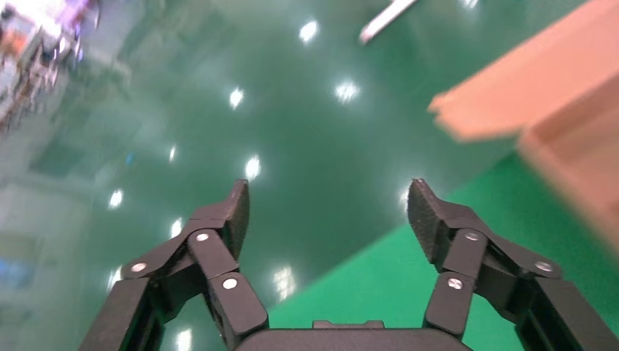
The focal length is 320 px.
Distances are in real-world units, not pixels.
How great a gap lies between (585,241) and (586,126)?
11.9cm

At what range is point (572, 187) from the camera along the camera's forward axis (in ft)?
0.858

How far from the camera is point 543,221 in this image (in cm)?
31.8

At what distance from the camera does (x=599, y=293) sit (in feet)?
0.913

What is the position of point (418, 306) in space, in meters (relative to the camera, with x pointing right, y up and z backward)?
(0.125, -0.147, -0.364)

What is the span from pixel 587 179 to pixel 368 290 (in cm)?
26.2

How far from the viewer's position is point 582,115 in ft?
1.059

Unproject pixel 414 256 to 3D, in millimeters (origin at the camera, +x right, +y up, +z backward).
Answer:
(126, -93, -384)

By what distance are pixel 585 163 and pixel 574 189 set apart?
0.082m

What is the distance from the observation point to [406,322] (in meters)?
0.367

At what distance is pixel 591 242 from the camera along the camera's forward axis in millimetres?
292

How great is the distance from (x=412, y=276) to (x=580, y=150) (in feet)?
0.718

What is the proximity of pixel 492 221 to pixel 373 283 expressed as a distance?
0.158 metres

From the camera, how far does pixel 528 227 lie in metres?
0.324

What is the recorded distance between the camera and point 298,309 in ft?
1.497

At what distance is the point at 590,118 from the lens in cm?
32.2

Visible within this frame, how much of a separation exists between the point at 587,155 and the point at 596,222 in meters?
0.086

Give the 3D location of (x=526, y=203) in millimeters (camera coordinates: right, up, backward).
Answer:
(227, -25, -331)
